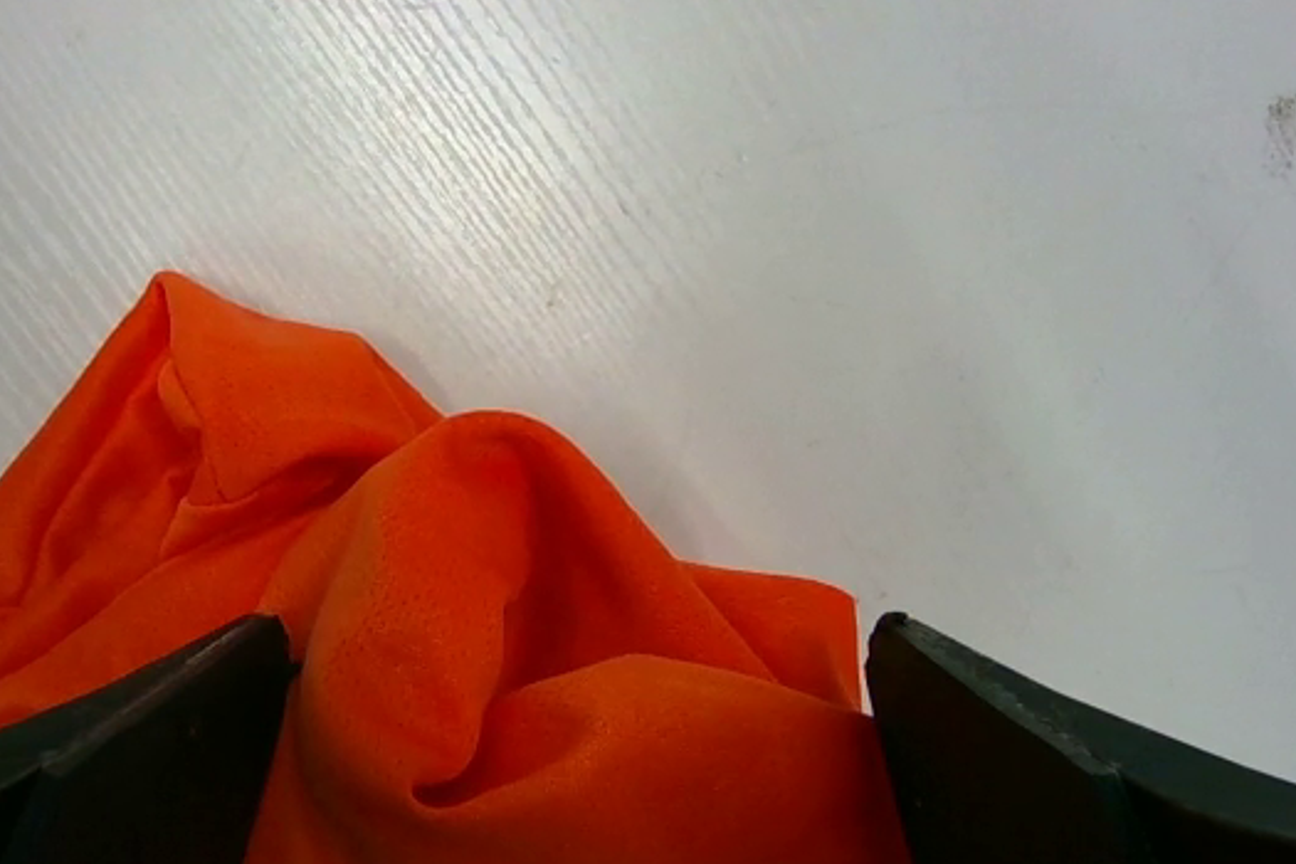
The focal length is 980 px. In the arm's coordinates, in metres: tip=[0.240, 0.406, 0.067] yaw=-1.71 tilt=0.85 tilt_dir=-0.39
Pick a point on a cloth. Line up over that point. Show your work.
Cloth: at (576, 850)
Going straight down, the gripper lands at: (571, 638)
Offset right in the image ≈ -0.007 m
Offset up in the image ≈ -0.021 m
Image right, in the arm's axes = (cos(yaw), sin(yaw)) = (cos(-1.71), sin(-1.71)) = (-0.139, -0.990)
Image up, in the arm's axes = (-sin(yaw), cos(yaw)) = (0.990, -0.139)
Move = offset right × image right + offset up × image up = -0.007 × (-0.139, -0.990) + (-0.021) × (0.990, -0.139) = (-0.020, 0.010) m
New position = tip + move = (0.240, 0.406) + (-0.020, 0.010) = (0.220, 0.416) m
Distance to move = √((-0.020)² + 0.010²) = 0.022 m
Already lined up (within 0.02 m)? 0.022 ≥ 0.02, so no
